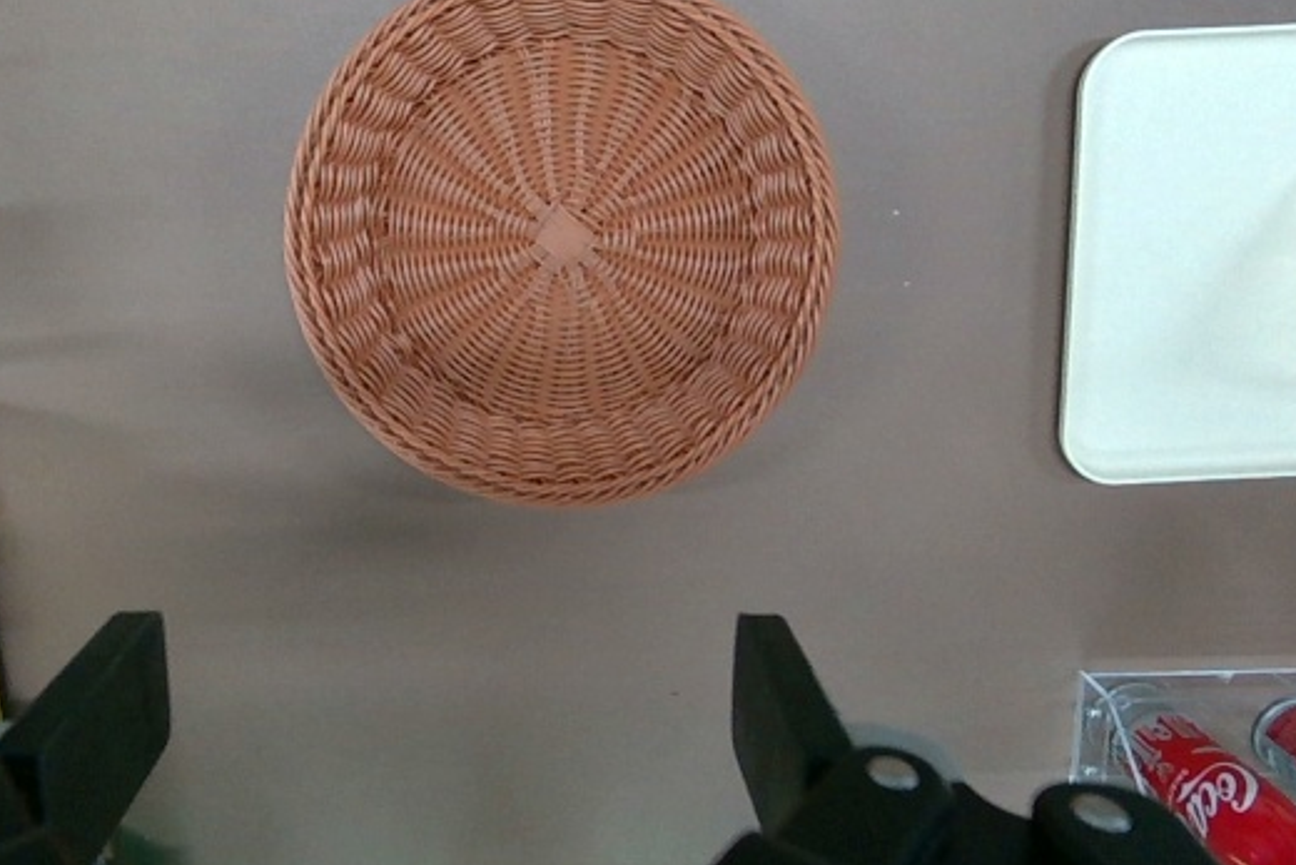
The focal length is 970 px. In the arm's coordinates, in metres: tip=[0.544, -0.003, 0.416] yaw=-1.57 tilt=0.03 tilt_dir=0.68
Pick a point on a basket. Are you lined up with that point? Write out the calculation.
Basket: at (564, 220)
Where the gripper would land: (518, 310)
Error right in the picture ≈ 0.027 m
Error up in the picture ≈ 0.051 m
Picture right, in the arm's axes = (cos(yaw), sin(yaw)) = (cos(-1.57), sin(-1.57)) = (0.001, -1.000)
Picture up, in the arm's axes = (-sin(yaw), cos(yaw)) = (1.000, 0.001)
Move = error right × picture right + error up × picture up = 0.027 × (0.001, -1.000) + 0.051 × (1.000, 0.001) = (0.051, -0.027) m
Target = tip + move = (0.544, -0.003) + (0.051, -0.027) = (0.595, -0.030) m
Length of the move = √(0.051² + (-0.027)²) = 0.058 m
Lined up (within 0.02 m)? 0.058 ≥ 0.02, so no
